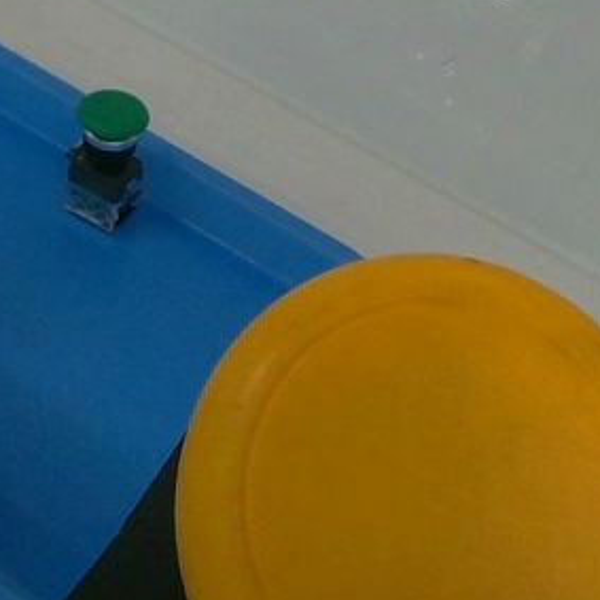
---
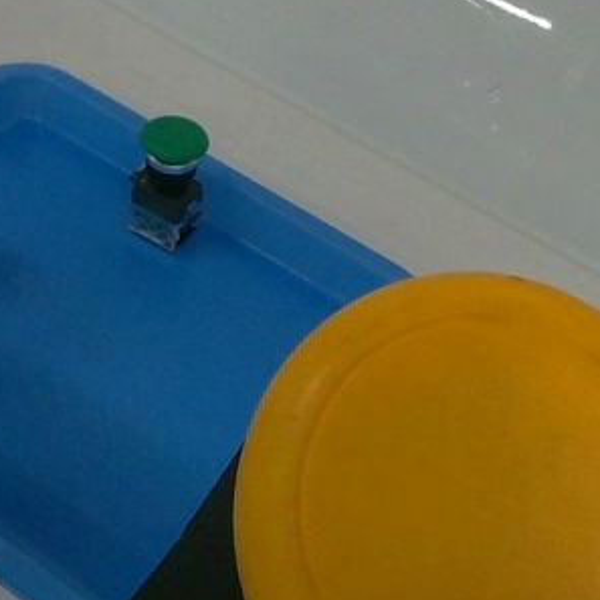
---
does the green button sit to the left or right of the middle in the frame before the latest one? left
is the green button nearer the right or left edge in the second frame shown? left
